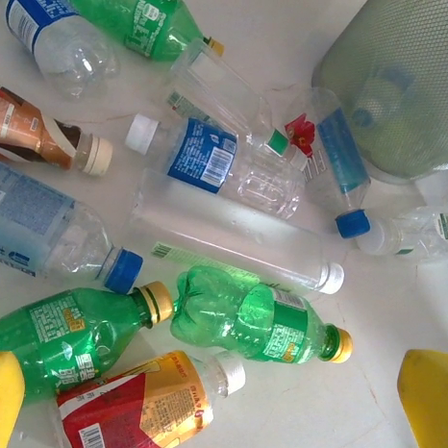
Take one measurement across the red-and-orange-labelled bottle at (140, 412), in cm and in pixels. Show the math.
Physical size ≈ 13.1 cm
Opposite edges: (60, 441), (244, 376)
Size in pixels = √((244 − 60)² + (441 − 376)²) = 195 px
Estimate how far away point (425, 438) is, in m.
0.085
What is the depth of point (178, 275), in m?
0.332
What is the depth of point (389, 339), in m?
0.399
